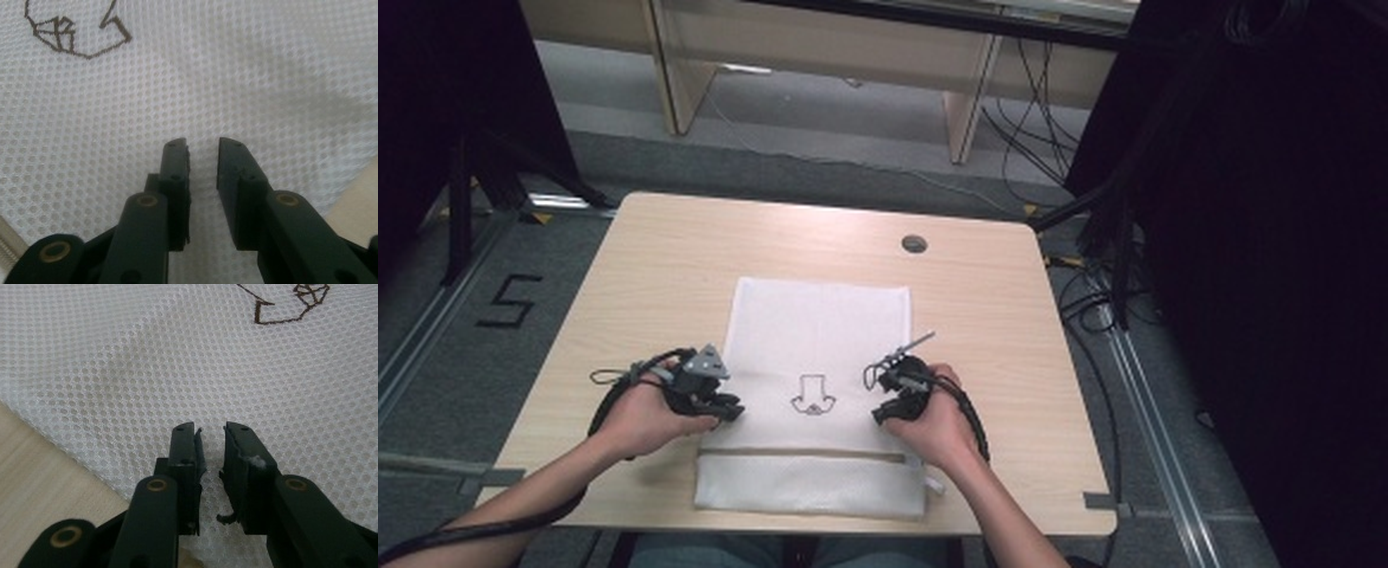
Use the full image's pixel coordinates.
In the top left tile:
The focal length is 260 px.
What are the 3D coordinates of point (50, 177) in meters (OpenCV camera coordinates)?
(-0.056, 0.014, 0.100)

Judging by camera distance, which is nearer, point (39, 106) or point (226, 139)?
point (226, 139)

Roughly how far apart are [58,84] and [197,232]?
0.092 meters

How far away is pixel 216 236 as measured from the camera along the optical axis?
87mm

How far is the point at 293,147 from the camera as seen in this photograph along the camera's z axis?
0.352ft

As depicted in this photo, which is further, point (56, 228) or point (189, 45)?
point (189, 45)

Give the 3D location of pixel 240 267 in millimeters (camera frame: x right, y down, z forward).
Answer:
(17, 41, 85)

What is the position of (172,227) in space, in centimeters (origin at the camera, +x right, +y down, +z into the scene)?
(-0.5, 2.5, 7.5)

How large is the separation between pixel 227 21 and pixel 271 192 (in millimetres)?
79

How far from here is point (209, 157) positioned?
0.095 metres

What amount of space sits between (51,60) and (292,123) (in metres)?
0.114

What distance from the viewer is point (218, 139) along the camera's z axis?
9.6 centimetres

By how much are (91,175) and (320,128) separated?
0.307 ft

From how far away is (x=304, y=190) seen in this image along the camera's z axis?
10.0cm

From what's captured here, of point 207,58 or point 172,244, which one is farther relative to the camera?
point 207,58

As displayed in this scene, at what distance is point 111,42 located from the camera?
120 millimetres

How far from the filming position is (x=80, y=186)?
3.76 inches

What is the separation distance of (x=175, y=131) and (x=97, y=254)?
0.056 m

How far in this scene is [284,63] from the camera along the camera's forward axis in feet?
0.357

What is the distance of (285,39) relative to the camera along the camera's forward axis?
0.110 metres

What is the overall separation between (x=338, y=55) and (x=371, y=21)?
22 mm
